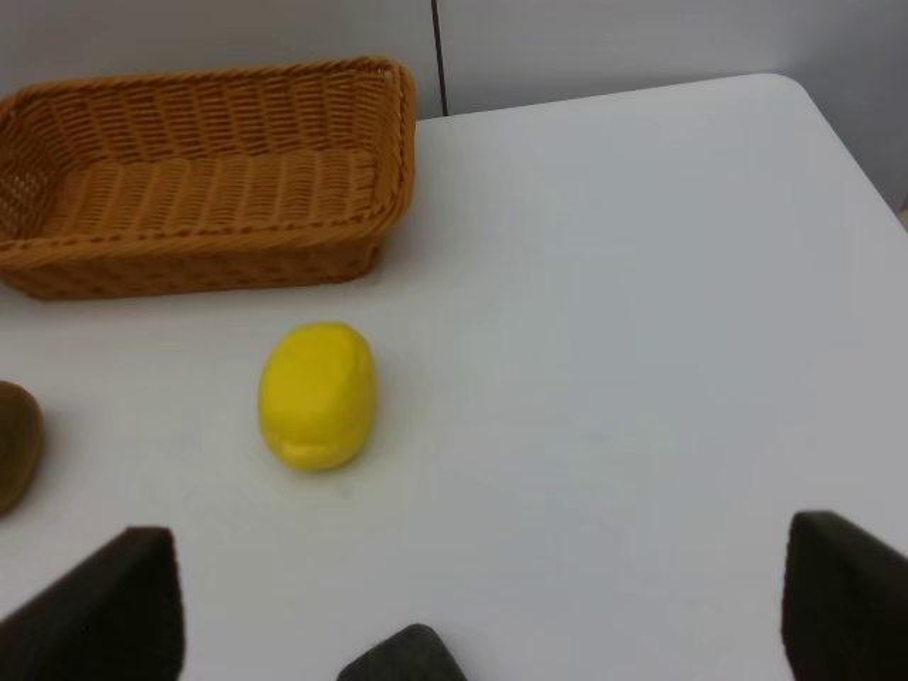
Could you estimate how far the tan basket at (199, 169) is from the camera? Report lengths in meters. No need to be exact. 0.65 m from the camera.
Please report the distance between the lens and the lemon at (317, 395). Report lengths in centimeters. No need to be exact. Looks like 42 cm.
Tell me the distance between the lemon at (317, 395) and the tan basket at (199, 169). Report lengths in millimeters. Just about 308 mm.
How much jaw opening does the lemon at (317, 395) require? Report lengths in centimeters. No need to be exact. 6 cm
